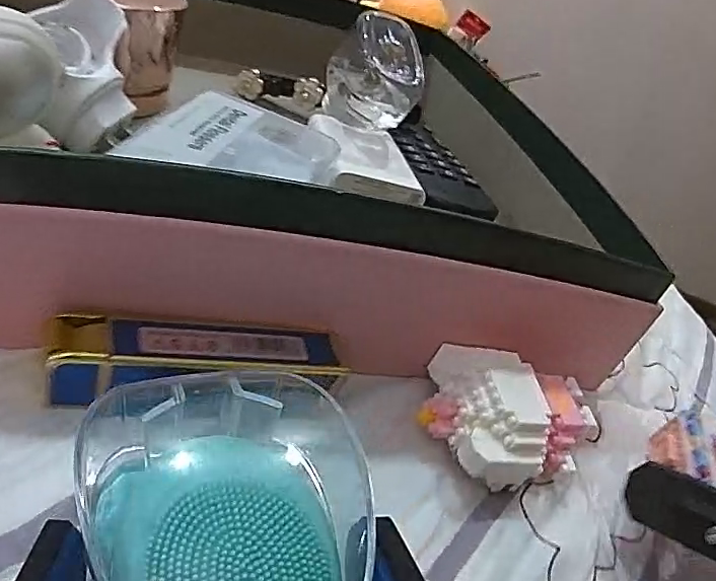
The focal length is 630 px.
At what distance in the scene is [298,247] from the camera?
0.501ft

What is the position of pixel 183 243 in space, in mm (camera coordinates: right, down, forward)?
(-40, -11, 141)

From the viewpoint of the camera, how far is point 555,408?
7.26 inches

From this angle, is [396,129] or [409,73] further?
[396,129]

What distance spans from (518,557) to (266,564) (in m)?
0.093

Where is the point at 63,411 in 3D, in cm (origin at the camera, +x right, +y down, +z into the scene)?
(-7.1, 2.9, 13.8)

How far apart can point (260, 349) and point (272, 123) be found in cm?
9.6

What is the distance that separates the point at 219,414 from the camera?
126 millimetres

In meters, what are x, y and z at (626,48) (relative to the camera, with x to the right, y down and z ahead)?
(0.770, -0.674, 1.532)

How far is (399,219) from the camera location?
15.8 centimetres

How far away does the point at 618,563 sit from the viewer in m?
0.176

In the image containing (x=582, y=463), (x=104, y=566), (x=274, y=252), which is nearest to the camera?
(x=104, y=566)

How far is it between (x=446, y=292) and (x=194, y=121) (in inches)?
3.91

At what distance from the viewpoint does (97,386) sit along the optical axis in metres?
0.139

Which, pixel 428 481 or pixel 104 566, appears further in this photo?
pixel 428 481

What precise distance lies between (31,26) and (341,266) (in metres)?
0.114

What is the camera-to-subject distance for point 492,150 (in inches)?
12.35

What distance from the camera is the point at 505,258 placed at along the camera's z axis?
0.177m

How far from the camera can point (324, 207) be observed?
149mm

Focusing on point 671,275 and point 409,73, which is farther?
point 409,73

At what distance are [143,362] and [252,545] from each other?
2.27 inches

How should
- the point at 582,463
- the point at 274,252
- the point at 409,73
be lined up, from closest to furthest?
the point at 274,252 → the point at 582,463 → the point at 409,73

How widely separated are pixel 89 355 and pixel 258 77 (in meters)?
0.207
